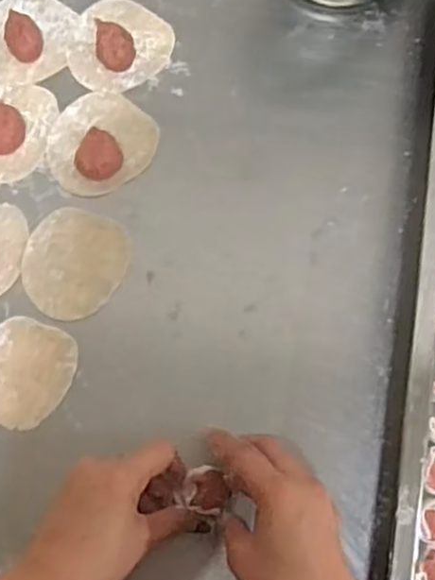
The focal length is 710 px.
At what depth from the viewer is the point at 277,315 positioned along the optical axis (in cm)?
52.5

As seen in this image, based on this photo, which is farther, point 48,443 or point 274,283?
point 274,283

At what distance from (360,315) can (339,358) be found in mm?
36

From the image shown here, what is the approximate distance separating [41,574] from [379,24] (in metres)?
0.483

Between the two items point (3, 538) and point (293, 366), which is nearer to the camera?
point (3, 538)

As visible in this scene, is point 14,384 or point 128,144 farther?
point 128,144

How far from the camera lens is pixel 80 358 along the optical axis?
19.70 inches

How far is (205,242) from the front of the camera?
53.6 cm

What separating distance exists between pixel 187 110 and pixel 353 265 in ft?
0.571

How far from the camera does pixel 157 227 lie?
53.3 cm

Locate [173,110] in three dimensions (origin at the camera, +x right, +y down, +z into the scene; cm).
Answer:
(-3.5, -14.0, 56.0)

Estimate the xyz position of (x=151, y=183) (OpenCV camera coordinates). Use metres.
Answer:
(-0.051, -0.081, 0.542)

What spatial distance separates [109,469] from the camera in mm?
418

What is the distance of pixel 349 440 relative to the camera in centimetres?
50.6

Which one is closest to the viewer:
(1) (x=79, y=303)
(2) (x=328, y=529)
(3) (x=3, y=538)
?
(2) (x=328, y=529)

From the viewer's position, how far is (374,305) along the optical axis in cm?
53.4

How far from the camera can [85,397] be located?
0.494 metres

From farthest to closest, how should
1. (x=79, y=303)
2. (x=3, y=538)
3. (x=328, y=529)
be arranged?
(x=79, y=303) > (x=3, y=538) > (x=328, y=529)

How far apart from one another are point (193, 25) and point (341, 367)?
29.6cm

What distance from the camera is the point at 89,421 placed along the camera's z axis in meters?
0.491

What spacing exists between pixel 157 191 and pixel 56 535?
0.262 m

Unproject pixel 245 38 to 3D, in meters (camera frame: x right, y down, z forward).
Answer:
(0.021, -0.202, 0.587)

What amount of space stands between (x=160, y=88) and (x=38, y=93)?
3.80 inches
